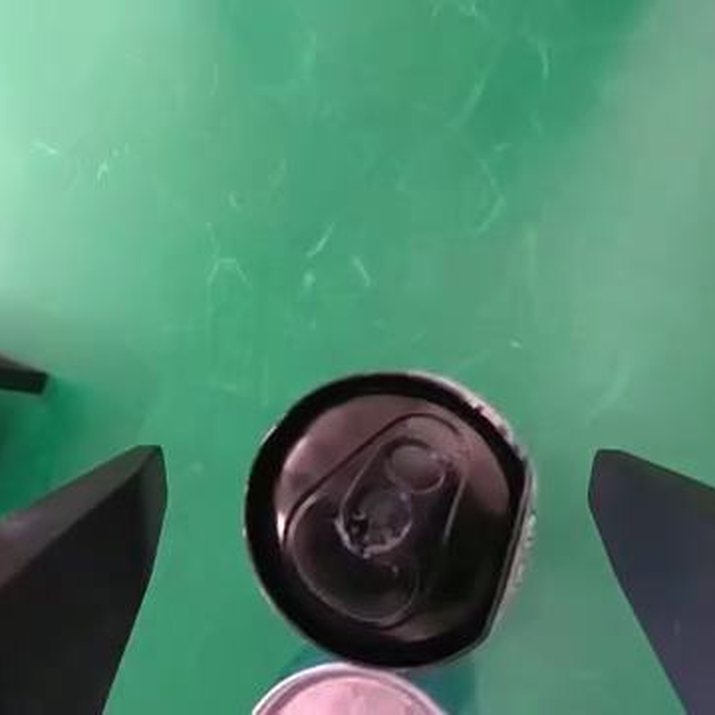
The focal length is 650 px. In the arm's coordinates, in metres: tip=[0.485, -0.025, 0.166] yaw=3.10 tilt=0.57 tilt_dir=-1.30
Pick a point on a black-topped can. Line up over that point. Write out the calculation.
Black-topped can: at (392, 479)
Spot straight below the gripper: (384, 477)
Offset right in the image ≈ 0.002 m
Offset up in the image ≈ 0.000 m
Image right, in the arm's axes = (cos(yaw), sin(yaw)) = (cos(3.10), sin(3.10)) = (-0.999, 0.042)
Image up, in the arm's axes = (-sin(yaw), cos(yaw)) = (-0.042, -0.999)
Move = offset right × image right + offset up × image up = 0.002 × (-0.999, 0.042) + 0.000 × (-0.042, -0.999) = (-0.002, 0.000) m
Goal = tip + move = (0.485, -0.025) + (-0.002, 0.000) = (0.483, -0.025) m
Length of the move = √((-0.002)² + 0.000²) = 0.002 m
Lined up to begin with (within 0.02 m)? 0.002 < 0.02, so yes
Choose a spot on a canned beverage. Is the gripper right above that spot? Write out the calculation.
Canned beverage: at (336, 688)
Spot straight below the gripper: (384, 477)
Offset right in the image ≈ -0.014 m
Offset up in the image ≈ -0.044 m
Image right, in the arm's axes = (cos(yaw), sin(yaw)) = (cos(3.10), sin(3.10)) = (-0.999, 0.042)
Image up, in the arm's axes = (-sin(yaw), cos(yaw)) = (-0.042, -0.999)
Move = offset right × image right + offset up × image up = -0.014 × (-0.999, 0.042) + (-0.044) × (-0.042, -0.999) = (0.016, 0.043) m
Goal = tip + move = (0.485, -0.025) + (0.016, 0.043) = (0.501, 0.018) m
Length of the move = √(0.016² + 0.043²) = 0.046 m
Lined up (within 0.02 m)? 0.046 ≥ 0.02, so no
